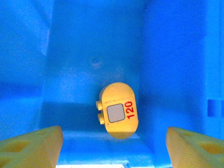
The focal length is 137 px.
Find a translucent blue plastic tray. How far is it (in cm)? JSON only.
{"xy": [94, 52], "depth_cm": 18.1}
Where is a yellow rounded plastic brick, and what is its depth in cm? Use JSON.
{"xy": [118, 110], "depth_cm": 15.1}
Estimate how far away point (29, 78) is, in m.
0.136
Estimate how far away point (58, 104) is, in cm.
16.9
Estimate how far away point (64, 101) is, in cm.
17.0
